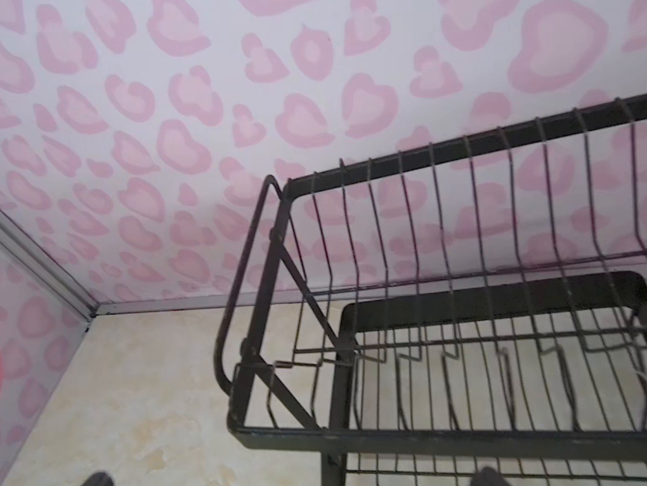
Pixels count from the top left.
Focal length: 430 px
the surface at (0, 292) depth value: 672 mm
the surface at (210, 340) depth value: 622 mm
the surface at (36, 431) depth value: 620 mm
the surface at (617, 237) depth value: 485 mm
the surface at (502, 235) depth value: 514 mm
the surface at (26, 306) depth value: 712 mm
sensor-to-surface at (332, 46) distance: 398 mm
distance between the surface at (210, 340) and the surface at (502, 235): 416 mm
